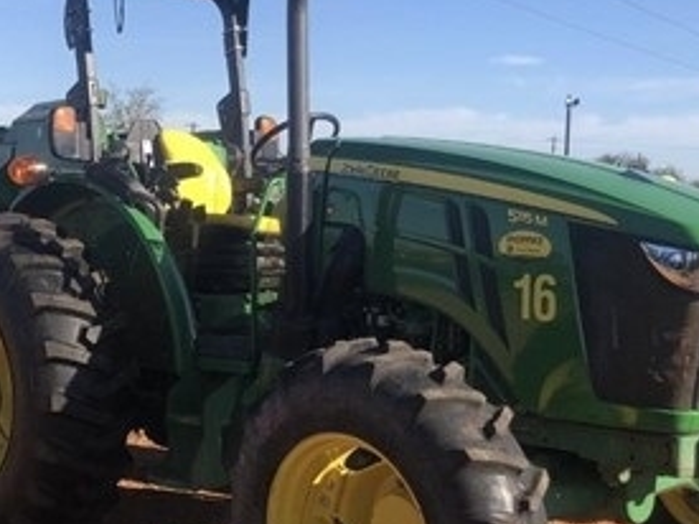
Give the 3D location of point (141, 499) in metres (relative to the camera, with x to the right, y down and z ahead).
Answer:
(-1.05, 1.20, 6.54)

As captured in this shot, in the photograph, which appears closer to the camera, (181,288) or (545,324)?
(545,324)

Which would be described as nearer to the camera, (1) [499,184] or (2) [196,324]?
(1) [499,184]

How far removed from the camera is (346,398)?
4.10m

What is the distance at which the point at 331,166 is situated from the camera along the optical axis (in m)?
5.27

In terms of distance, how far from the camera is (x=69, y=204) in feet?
20.5

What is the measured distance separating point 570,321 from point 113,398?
1.96m

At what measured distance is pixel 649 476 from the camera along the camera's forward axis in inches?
178

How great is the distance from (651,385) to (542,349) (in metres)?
0.39

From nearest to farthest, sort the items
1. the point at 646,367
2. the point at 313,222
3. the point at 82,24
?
the point at 646,367 → the point at 313,222 → the point at 82,24

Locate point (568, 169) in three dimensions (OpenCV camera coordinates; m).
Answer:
(0.77, -0.33, 4.84)

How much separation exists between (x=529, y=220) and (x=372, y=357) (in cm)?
80

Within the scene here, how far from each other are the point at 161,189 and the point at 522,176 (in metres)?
2.06

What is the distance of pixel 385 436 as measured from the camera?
4.00 metres

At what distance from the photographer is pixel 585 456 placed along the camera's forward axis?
4550 mm

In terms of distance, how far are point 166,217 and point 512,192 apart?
6.57ft

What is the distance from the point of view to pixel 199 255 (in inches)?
237

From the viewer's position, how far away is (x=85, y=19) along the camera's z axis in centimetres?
620

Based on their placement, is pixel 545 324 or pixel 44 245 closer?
pixel 545 324

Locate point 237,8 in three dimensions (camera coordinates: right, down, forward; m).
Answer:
(-0.56, -1.25, 6.65)

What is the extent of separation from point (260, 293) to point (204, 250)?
0.49 metres

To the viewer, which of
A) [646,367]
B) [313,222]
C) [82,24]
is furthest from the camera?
[82,24]

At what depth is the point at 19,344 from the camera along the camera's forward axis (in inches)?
211
